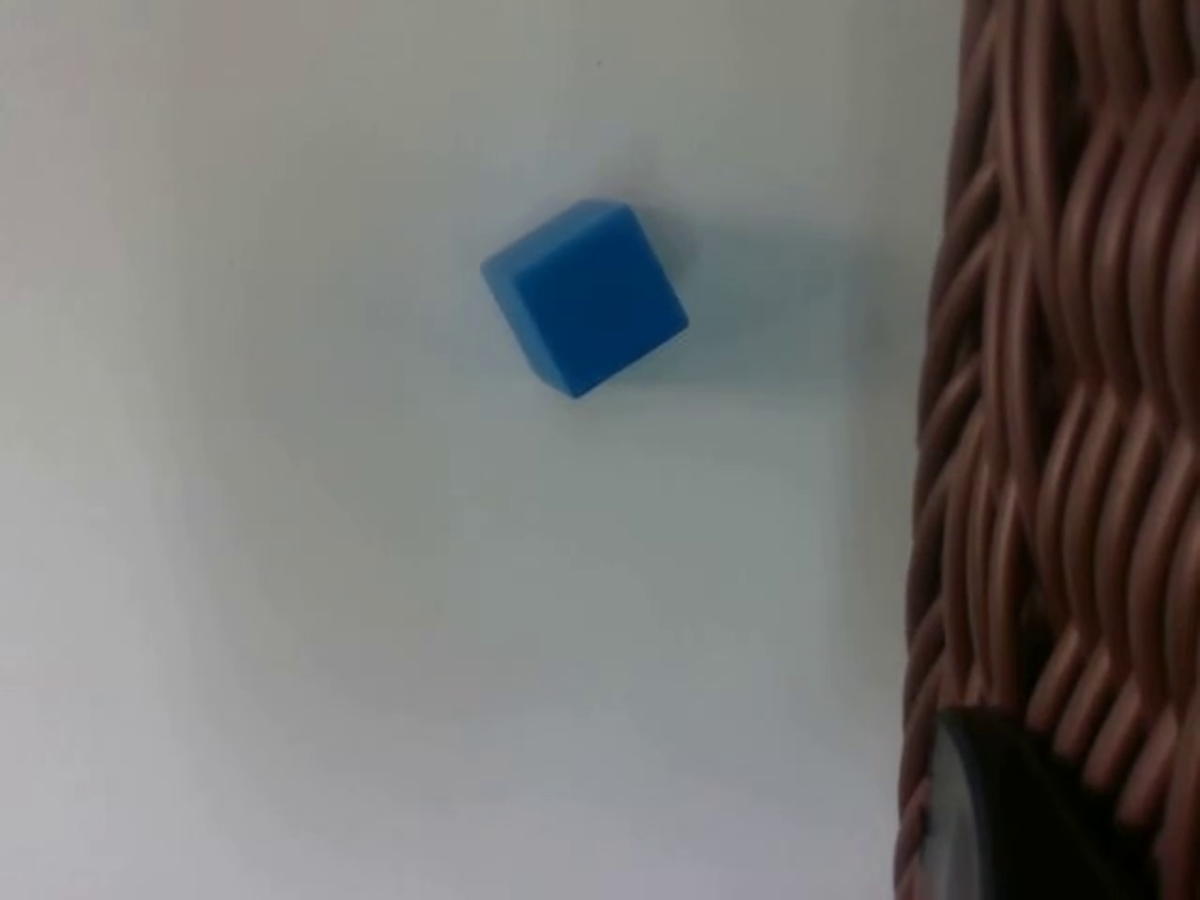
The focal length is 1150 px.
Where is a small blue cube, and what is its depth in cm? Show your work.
Location: (582, 289)
Edges: (546, 223), (624, 366)
Size in the image = √((624 − 546)² + (366 − 223)²) = 163 px
Actual size ≈ 3.6 cm
Distance = focal length × actual size ÷ size in the image = 1150 × 3.6 ÷ 163 = 25.4 cm
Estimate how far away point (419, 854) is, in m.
0.280
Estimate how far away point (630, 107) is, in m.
0.259
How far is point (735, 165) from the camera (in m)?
0.270
